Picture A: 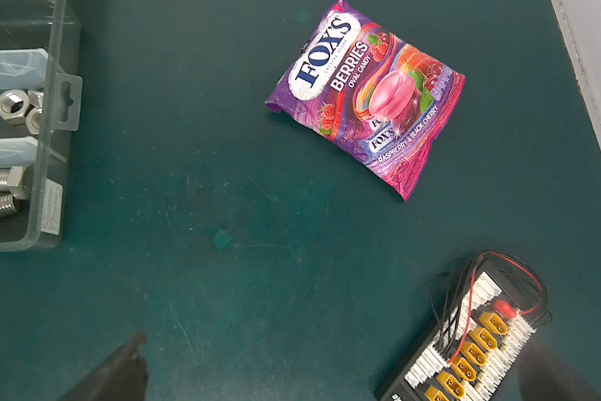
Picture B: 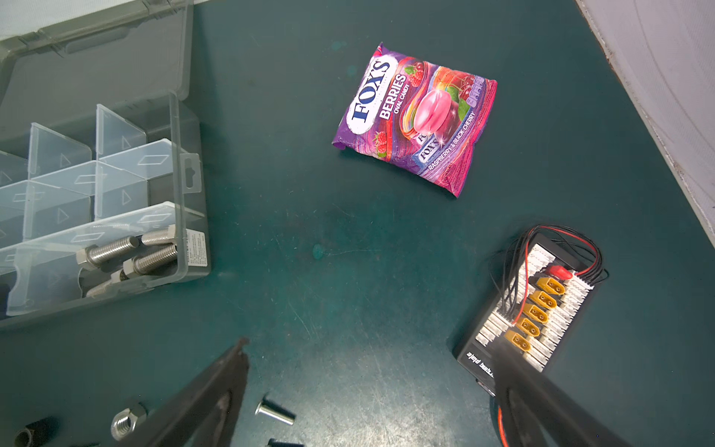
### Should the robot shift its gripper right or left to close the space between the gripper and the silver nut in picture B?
Left.

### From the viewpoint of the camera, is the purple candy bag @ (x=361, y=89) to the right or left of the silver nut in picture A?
Right.

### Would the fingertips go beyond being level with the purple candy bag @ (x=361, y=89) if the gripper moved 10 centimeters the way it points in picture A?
No.

